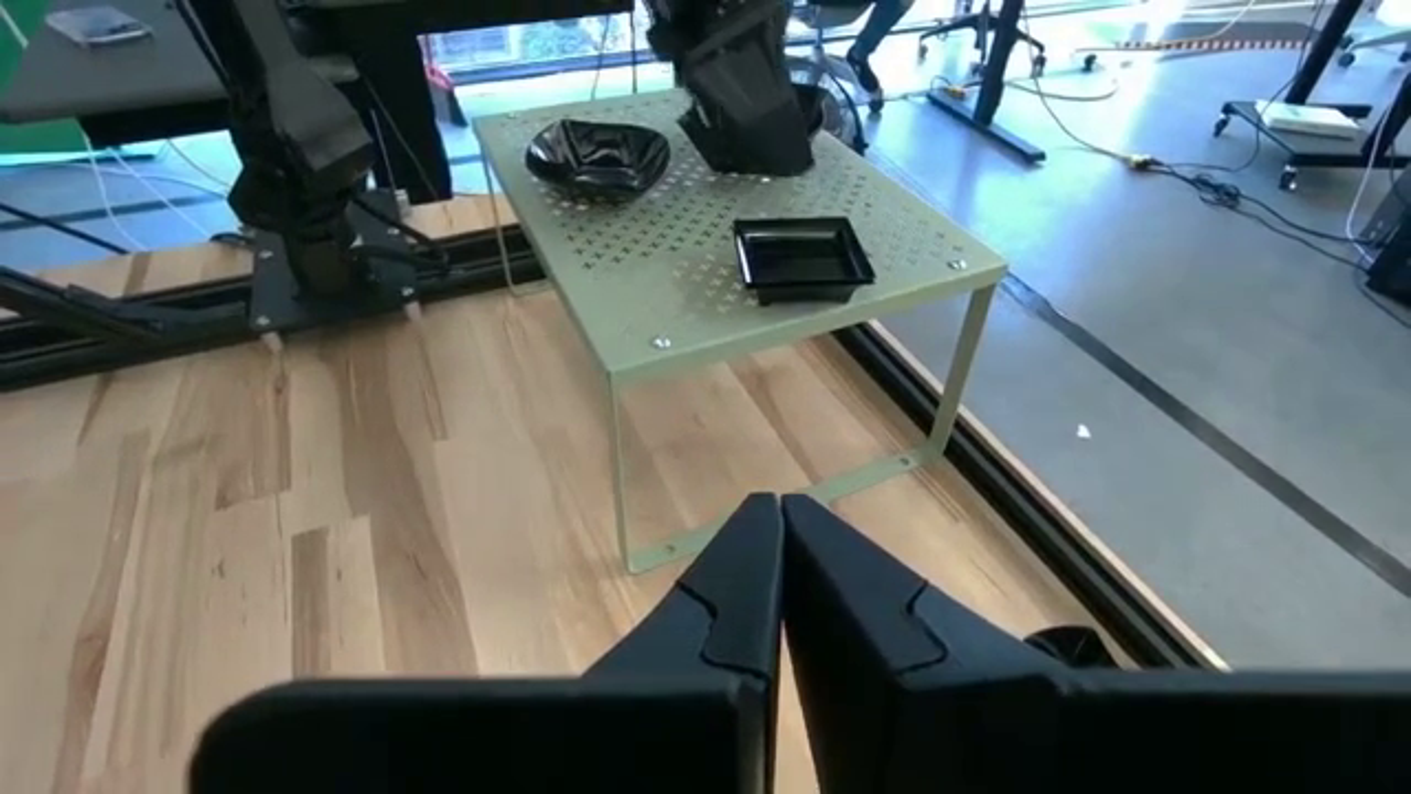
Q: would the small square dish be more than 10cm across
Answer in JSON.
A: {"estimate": false}
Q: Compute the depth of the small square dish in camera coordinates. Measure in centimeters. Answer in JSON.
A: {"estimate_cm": 36.3}
